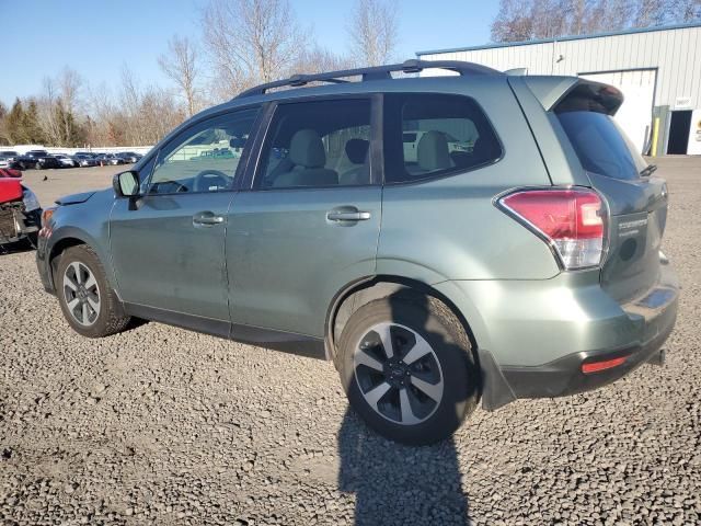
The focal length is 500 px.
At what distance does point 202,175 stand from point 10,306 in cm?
315

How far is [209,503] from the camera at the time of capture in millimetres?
2283

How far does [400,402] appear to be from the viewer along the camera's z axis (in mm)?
2664

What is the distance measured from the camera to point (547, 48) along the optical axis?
103ft

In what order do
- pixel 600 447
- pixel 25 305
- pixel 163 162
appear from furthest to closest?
pixel 25 305 → pixel 163 162 → pixel 600 447

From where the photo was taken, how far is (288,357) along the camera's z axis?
3834 mm

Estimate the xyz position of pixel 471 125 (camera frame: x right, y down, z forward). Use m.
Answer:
(0.60, -0.69, 2.49)

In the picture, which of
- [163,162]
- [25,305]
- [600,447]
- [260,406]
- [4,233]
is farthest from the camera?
[4,233]

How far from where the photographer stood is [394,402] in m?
2.71

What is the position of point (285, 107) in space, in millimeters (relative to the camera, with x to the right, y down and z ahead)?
(-413, -982, 3156)

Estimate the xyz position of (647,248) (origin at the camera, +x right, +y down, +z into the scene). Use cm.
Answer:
(155, -8, 260)

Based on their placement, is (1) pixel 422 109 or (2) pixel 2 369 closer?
(1) pixel 422 109

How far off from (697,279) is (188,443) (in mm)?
5367

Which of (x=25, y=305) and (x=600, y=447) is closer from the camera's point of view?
(x=600, y=447)

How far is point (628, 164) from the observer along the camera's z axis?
2.70 meters

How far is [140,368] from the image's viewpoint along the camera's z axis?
3.70m

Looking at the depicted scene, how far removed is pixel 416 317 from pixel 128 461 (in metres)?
1.68

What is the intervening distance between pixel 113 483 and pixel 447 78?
2639 mm

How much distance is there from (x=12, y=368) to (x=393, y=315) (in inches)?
120

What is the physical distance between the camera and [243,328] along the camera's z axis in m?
3.21

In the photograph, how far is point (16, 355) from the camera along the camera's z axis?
3.99 meters

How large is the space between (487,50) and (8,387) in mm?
33439

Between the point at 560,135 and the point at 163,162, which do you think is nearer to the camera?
the point at 560,135
